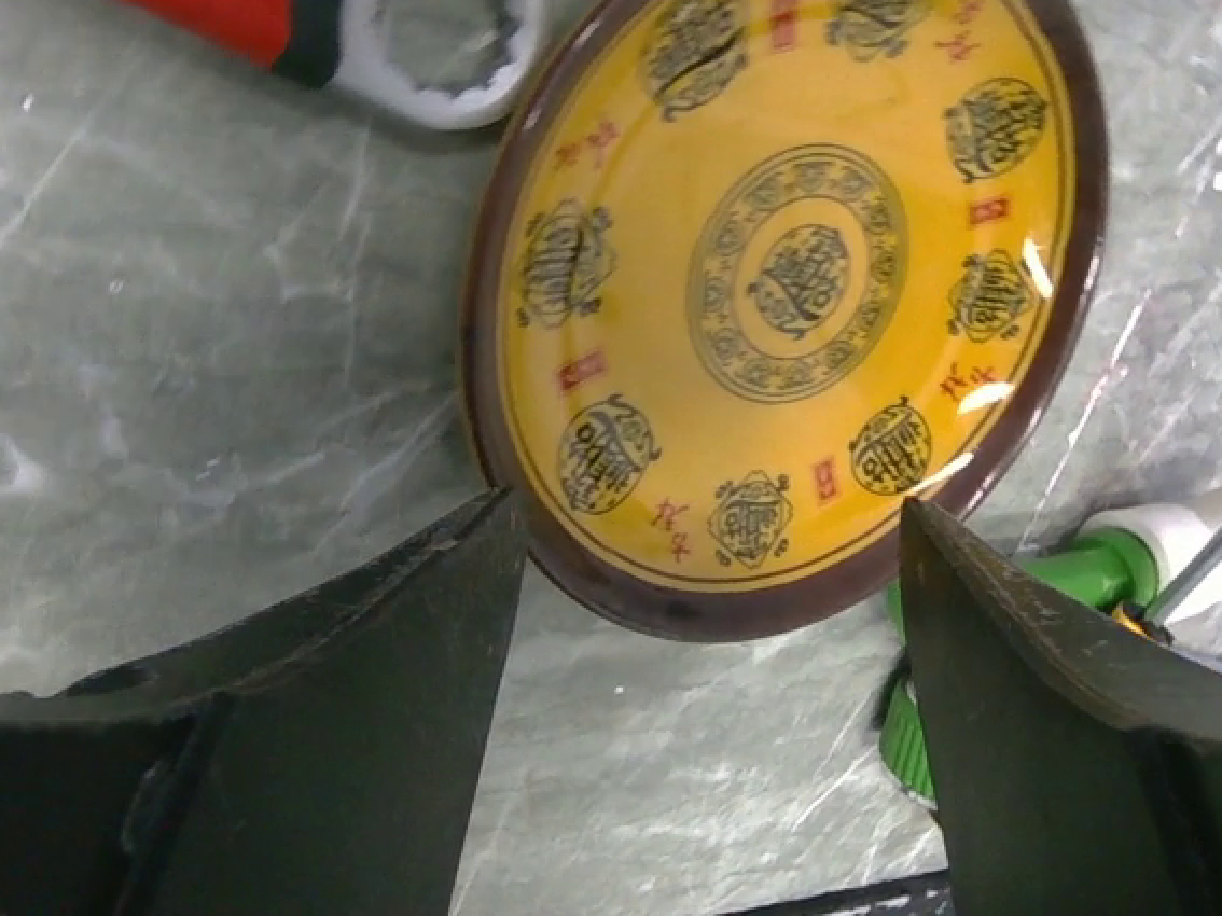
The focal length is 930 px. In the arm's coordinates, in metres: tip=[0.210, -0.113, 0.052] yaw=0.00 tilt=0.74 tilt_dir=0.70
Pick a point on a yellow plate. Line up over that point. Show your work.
Yellow plate: at (792, 220)
Going straight down, the gripper lands at: (602, 425)
Error right in the picture: about 0.044 m
Error up in the picture: about 0.033 m
Picture right, in the arm's axes = (cos(yaw), sin(yaw)) = (cos(0.00), sin(0.00)) = (1.000, 0.000)
Picture up, in the arm's axes = (-sin(yaw), cos(yaw)) = (0.000, 1.000)
Move = error right * picture right + error up * picture up = 0.044 * (1.000, 0.000) + 0.033 * (0.000, 1.000) = (0.044, 0.033) m
Goal = tip + move = (0.210, -0.113) + (0.044, 0.033) = (0.254, -0.080) m
Length of the move = sqrt(0.044^2 + 0.033^2) = 0.055 m
Lined up before the move (within 0.02 m)? 0.055 >= 0.02, so no
